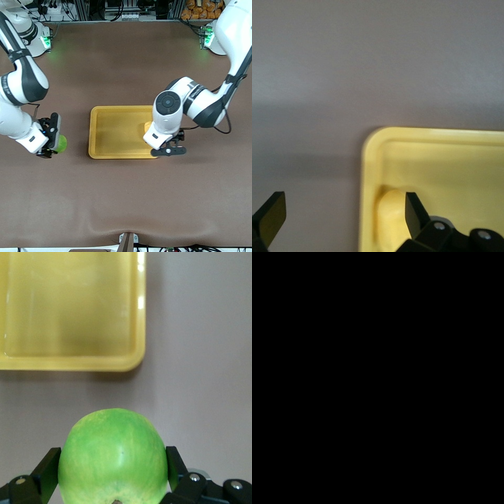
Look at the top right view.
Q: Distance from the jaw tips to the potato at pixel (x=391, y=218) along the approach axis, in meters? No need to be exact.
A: 0.08 meters along the approach axis.
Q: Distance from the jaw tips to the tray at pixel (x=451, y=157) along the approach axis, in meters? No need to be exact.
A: 0.12 meters along the approach axis.
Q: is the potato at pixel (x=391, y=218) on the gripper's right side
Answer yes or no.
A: yes
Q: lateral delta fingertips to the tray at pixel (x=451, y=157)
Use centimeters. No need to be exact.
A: That's 14 centimeters to the right.
